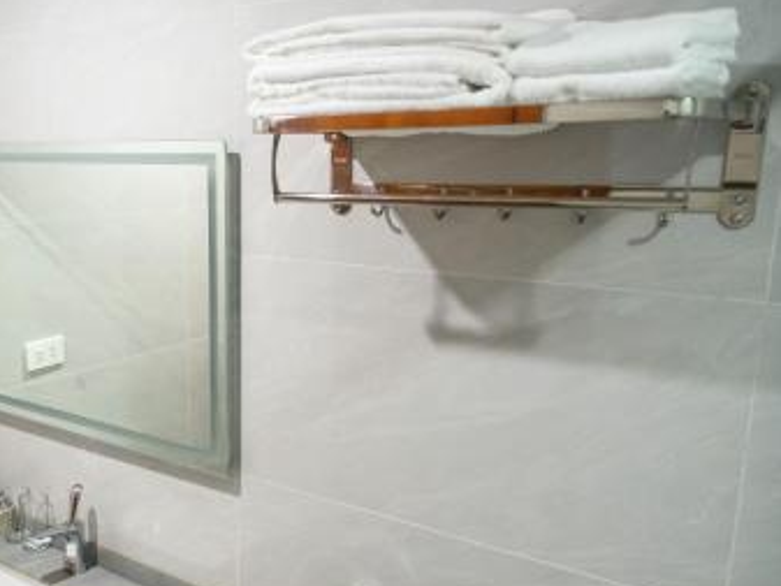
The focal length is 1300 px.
the metal towel rack/pixel <297, 513> closer to camera: the metal towel rack
distance from camera to the stack of folded towels located at <485, 61>: 1.31 m
depth of the folded white towel located at <406, 31>: 1.33 m
distance camera to pixel <705, 381>: 1.43 m
camera depth of pixel <768, 59>: 1.34 m
the metal towel rack located at <575, 198> → pixel <297, 513> length: 0.65 m
Distance (the stack of folded towels located at <485, 61>, the folded white towel located at <406, 31>): 0.09 m
